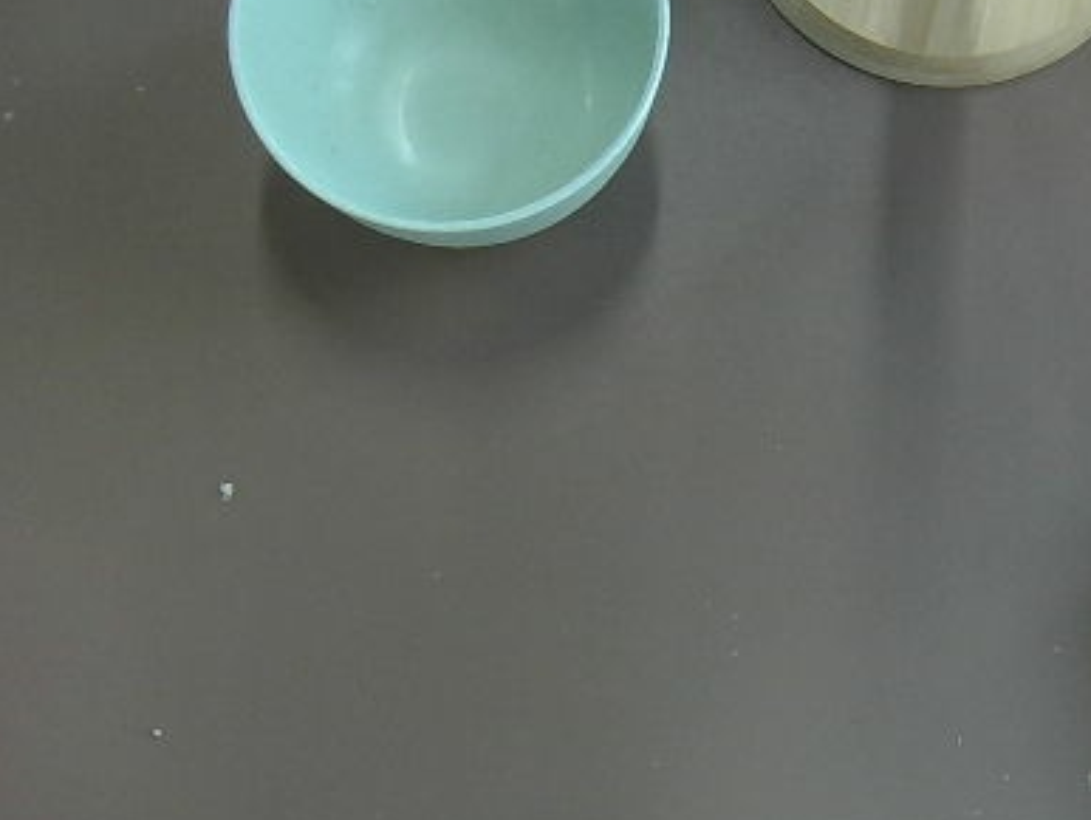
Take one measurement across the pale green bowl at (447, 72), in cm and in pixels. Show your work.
Actual size ≈ 12.9 cm
Opposite edges: (236, 77), (659, 77)
Size in the image = 659 - 236 = 423 px
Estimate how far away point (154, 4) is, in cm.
46.1
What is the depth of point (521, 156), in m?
0.44
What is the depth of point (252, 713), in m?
0.43
